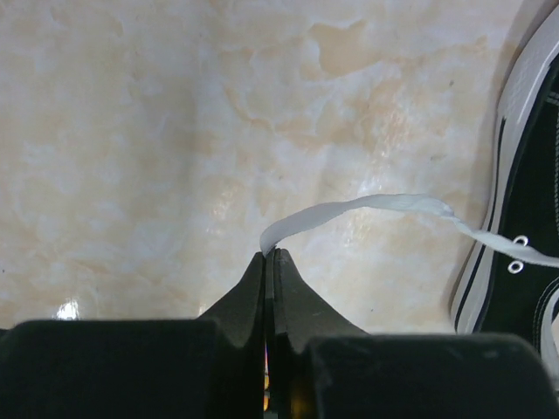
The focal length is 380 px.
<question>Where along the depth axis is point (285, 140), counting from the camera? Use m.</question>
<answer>0.229m</answer>
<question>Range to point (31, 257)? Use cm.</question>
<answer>24.6cm</answer>
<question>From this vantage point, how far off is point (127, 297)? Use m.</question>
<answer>0.264m</answer>
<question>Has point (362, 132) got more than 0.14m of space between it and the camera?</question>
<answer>yes</answer>
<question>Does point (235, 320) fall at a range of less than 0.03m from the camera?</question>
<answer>no</answer>
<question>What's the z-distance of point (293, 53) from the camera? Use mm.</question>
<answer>209mm</answer>
